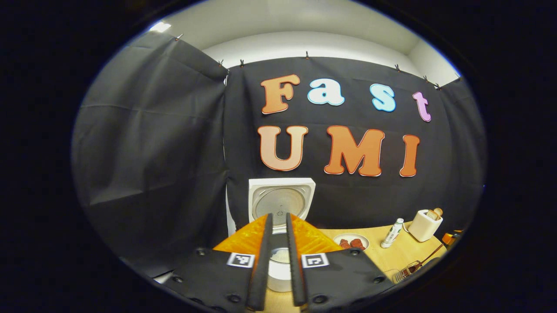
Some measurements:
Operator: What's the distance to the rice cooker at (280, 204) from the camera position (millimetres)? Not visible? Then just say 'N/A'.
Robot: approximately 461 millimetres
